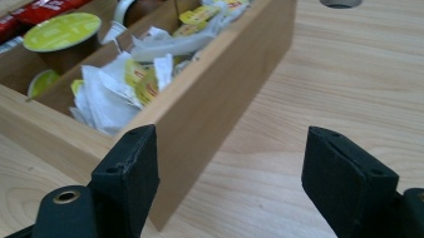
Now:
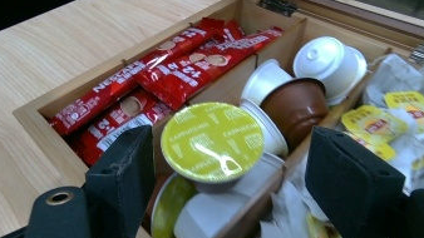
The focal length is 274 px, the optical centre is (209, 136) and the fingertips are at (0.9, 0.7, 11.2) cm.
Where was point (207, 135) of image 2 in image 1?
[57, 29]
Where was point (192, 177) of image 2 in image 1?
[41, 50]
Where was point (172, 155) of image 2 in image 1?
[29, 43]
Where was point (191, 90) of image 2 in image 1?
[55, 13]
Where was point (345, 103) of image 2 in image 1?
[175, 2]
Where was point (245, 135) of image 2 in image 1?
[85, 24]
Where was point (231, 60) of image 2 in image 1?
out of view
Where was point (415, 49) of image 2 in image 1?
out of view
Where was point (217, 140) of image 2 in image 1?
[63, 30]
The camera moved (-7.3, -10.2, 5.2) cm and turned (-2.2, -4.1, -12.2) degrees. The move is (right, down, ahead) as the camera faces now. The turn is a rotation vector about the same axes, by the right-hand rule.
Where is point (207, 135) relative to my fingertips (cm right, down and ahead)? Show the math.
Same point in image 1: (57, 29)
Lens distortion: small
With the camera's turn undone = (57, 29) rotated by (2.2, 4.1, 12.2) degrees = (105, -7)
Parallax in y = -7 − 135 = -142 px
Pixels from centre = -7 − 136 = -143 px
Depth = (focal length × move down − pixels from centre × move ahead) / parallax = (274 × (-10.2) − (-143) × 5.2) / (-142) = (-2794.8 − (-743.6)) / (-142) = -2051.2 / (-142) = 14.4 cm
Right of the camera = (x − centre x) × depth / focal length = (207 − 209) × 14.4 / 274 = -0.1 cm
Down from the camera = (y − centre y) × depth / focal length = (135 − 136) × 14.4 / 274 = -0.1 cm
Offset = (right, down, depth) − fingertips = (-0.1, -0.1, 14.4) − (0.9, 0.7, 11.2) = (-1.0, -0.8, 3.2) cm
Between the fingers? no
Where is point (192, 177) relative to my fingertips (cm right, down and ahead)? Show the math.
Same point in image 1: (41, 50)
Lens distortion: small
With the camera's turn undone = (41, 50) rotated by (2.2, 4.1, 12.2) degrees = (87, 11)
Parallax in y = 11 − 177 = -166 px
Pixels from centre = 11 − 136 = -125 px
Depth = (focal length × move down − pixels from centre × move ahead) / parallax = (274 × (-10.2) − (-125) × 5.2) / (-166) = (-2794.8 − (-650)) / (-166) = -2144.8 / (-166) = 12.9 cm
Right of the camera = (x − centre x) × depth / focal length = (192 − 209) × 12.9 / 274 = -0.8 cm
Down from the camera = (y − centre y) × depth / focal length = (177 − 136) × 12.9 / 274 = 1.9 cm
Offset = (right, down, depth) − fingertips = (-0.8, 1.9, 12.9) − (0.9, 0.7, 11.2) = (-1.7, 1.2, 1.7) cm
Between the fingers? maybe
